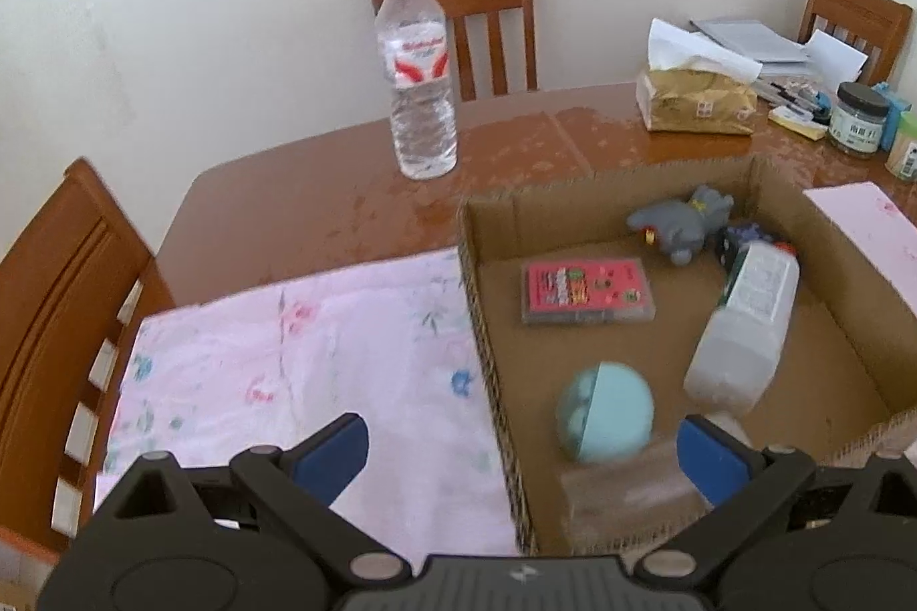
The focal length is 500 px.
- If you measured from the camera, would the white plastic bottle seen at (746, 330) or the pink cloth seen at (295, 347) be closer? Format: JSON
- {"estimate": "white plastic bottle"}
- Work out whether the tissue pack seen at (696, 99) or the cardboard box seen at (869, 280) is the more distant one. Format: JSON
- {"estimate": "tissue pack"}
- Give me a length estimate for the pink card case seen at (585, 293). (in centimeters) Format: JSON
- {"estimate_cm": 8.6}
